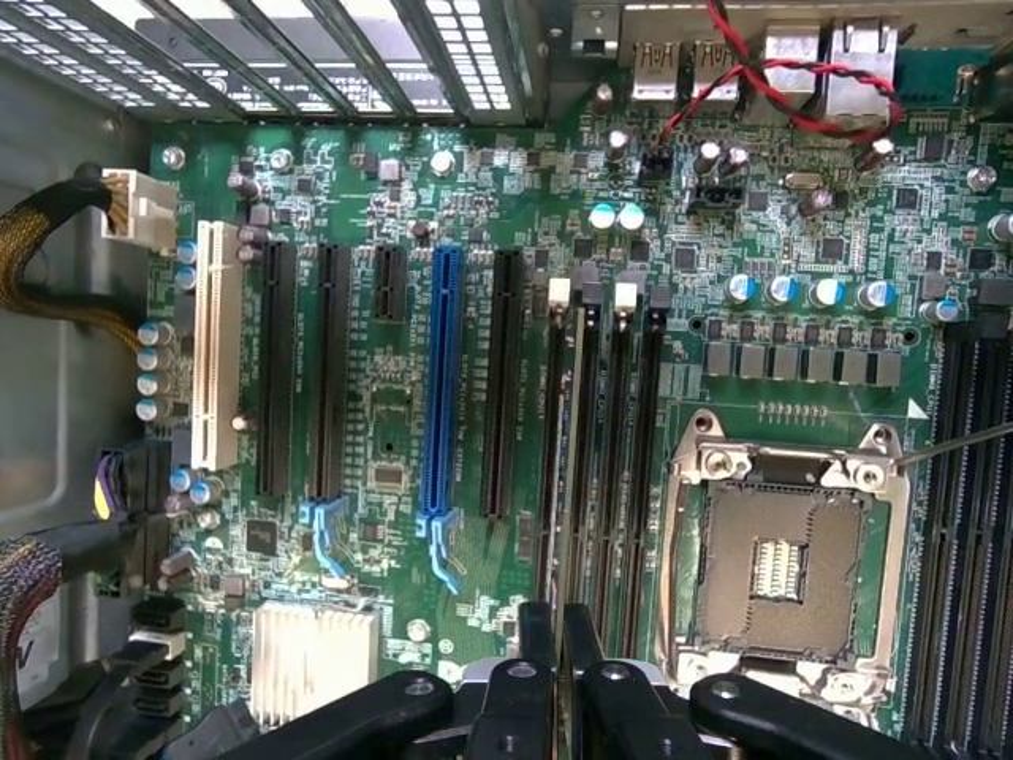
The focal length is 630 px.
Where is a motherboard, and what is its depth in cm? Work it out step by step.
Pixel: (469, 372)
Edge pixels: (143, 393), (974, 393)
Size in pixels = 974 - 143 = 831 px
Physical size ≈ 28.0 cm
Depth = focal length * physical size / size in pixels = 630 * 28.0 / 831 = 21.2 cm
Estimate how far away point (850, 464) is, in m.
0.199
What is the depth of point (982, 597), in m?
0.197
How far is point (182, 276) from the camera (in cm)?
22.1
